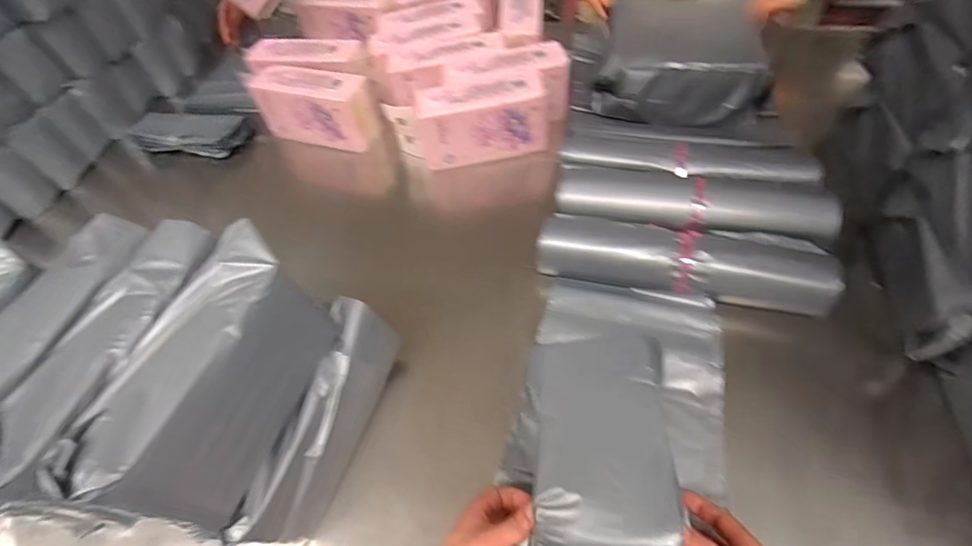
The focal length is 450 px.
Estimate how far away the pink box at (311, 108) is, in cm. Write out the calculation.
Edges: (251, 96), (376, 113)
True size ~ 26.9 cm
Size in pixels = sqrt((376 - 251)**2 + (113 - 96)**2) = 126 px
Distance = focal length * true size / size in pixels = 450 * 26.9 / 126 = 96.1 cm
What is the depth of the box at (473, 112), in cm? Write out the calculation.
Edges: (414, 130), (547, 104)
True size ~ 27.0 cm
Size in pixels = sqrt((547 - 414)**2 + (130 - 104)**2) = 136 px
Distance = focal length * true size / size in pixels = 450 * 27.0 / 136 = 89.3 cm
